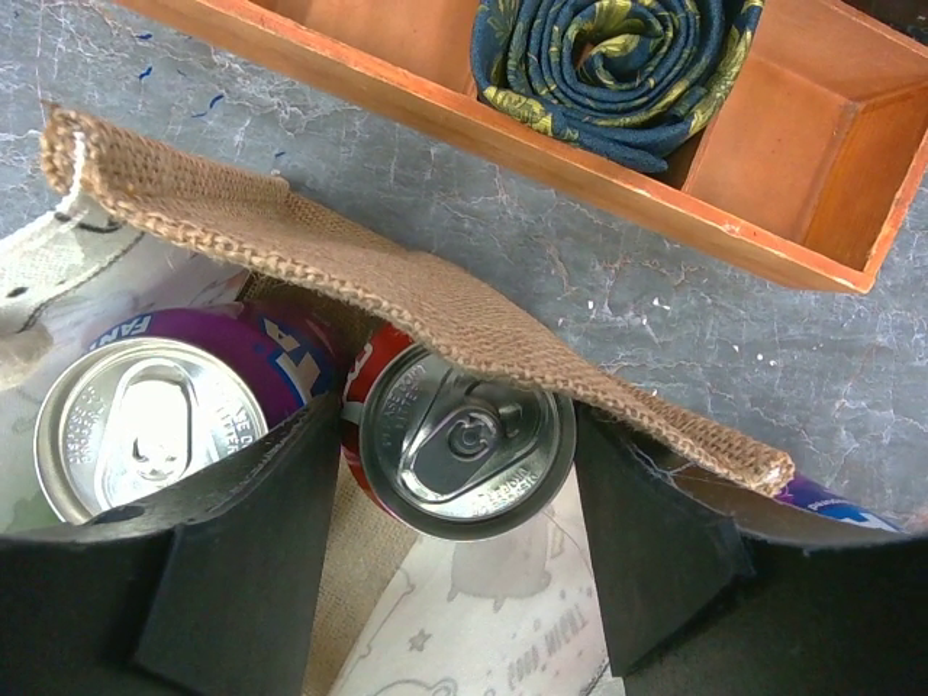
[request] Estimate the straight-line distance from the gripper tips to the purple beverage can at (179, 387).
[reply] About 0.067 meters
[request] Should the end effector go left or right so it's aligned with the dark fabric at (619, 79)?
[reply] Right
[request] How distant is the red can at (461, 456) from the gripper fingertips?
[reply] About 0.014 meters
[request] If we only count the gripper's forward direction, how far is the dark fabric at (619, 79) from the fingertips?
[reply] About 0.132 meters
